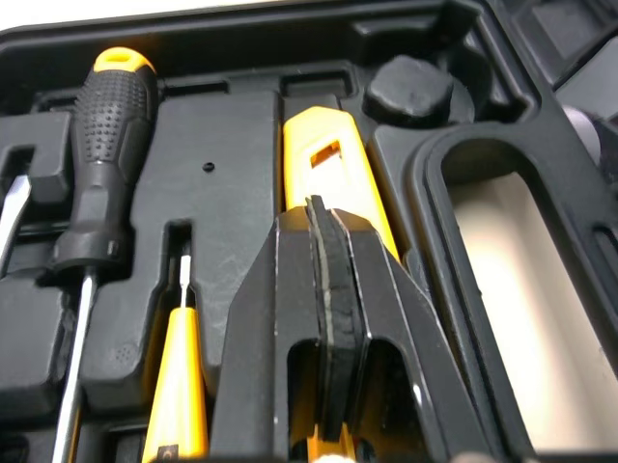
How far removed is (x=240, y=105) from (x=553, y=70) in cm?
10.2

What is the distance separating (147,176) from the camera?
11.3 centimetres

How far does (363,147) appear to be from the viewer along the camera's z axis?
0.382 feet

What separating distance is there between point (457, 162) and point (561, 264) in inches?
1.56

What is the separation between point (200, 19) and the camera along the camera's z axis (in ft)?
0.42

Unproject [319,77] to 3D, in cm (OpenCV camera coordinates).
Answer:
(0.4, -5.8, 14.3)

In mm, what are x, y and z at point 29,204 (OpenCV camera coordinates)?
(-86, -8, 116)

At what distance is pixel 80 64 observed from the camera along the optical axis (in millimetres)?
137

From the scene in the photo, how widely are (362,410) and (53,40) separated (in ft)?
0.50

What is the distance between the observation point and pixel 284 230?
0.08 metres

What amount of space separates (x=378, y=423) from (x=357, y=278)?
2.3 centimetres

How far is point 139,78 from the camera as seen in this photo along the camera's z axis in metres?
0.13

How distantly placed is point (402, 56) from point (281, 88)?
4.5cm

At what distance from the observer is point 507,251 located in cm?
11.1

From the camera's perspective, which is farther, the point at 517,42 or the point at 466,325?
the point at 517,42

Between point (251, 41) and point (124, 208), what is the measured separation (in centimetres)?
7.4

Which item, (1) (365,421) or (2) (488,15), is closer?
(1) (365,421)

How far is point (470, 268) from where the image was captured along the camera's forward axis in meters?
0.09

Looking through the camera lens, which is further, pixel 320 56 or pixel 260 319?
pixel 320 56

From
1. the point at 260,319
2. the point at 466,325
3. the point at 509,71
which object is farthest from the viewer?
the point at 509,71

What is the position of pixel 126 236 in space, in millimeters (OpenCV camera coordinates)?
(-50, 2, 105)

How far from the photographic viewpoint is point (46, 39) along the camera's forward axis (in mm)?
131

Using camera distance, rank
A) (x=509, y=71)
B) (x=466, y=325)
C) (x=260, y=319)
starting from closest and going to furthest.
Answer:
(x=260, y=319), (x=466, y=325), (x=509, y=71)
